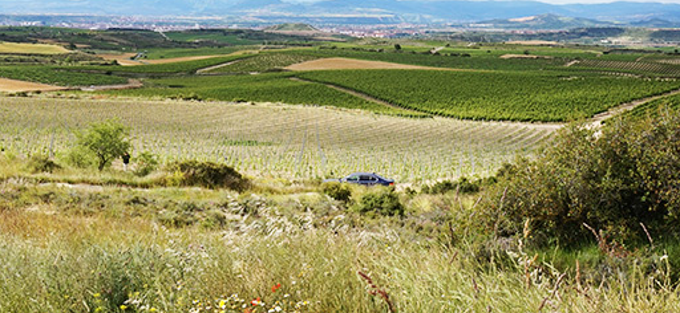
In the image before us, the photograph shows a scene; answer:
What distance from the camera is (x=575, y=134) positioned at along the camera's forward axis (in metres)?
10.8

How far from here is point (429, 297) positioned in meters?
3.97

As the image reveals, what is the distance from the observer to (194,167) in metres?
26.6

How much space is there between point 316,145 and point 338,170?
12994 mm

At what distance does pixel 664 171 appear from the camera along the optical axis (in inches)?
352

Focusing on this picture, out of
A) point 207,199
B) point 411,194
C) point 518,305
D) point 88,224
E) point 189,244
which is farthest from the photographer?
point 411,194

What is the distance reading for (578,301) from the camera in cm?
343

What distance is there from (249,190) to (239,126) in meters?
39.0

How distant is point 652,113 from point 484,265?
26.8 ft

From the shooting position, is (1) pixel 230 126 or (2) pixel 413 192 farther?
(1) pixel 230 126

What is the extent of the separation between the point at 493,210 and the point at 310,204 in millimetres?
9246

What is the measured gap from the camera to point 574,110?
68900 mm

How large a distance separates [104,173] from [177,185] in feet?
16.9

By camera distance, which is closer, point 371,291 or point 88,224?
point 371,291

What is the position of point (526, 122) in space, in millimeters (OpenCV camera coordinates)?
(23133, -4205, 66334)

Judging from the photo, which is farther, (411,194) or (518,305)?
(411,194)

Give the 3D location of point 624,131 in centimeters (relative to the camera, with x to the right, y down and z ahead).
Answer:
(551, -48, 1015)

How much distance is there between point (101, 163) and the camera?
105 feet

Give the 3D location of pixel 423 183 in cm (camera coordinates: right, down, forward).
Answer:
(495, 161, 3230)

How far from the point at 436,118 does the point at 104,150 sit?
47672mm

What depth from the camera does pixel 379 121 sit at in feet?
222

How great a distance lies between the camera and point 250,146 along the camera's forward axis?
51038 millimetres

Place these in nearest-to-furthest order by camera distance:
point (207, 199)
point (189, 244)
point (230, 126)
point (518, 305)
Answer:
point (518, 305)
point (189, 244)
point (207, 199)
point (230, 126)
